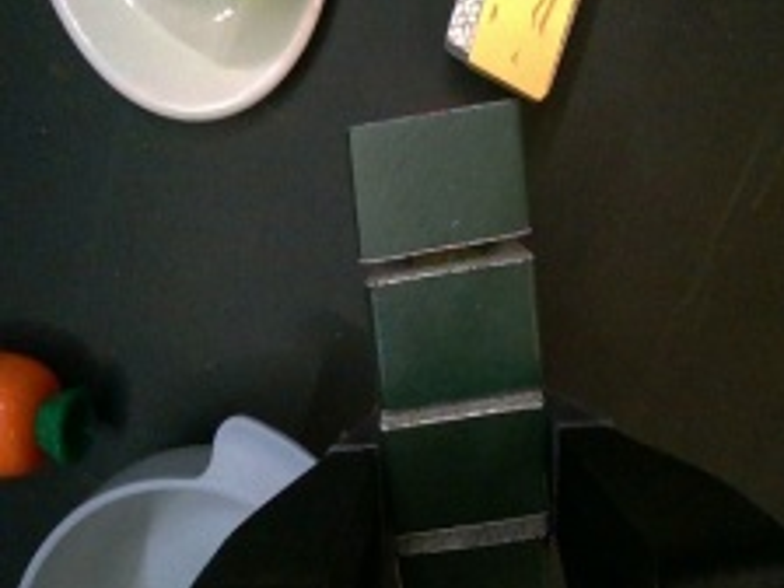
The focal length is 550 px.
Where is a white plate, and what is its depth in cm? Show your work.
Location: (169, 47)
Opposite edges: (54, 1), (320, 1)
Size in pixels = 320 - 54 = 266 px
True size ≈ 12.1 cm
Depth = focal length * true size / size in pixels = 550 * 12.1 / 266 = 25.0 cm
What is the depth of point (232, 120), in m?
0.263
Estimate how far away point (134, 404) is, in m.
0.288
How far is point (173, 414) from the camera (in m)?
0.289
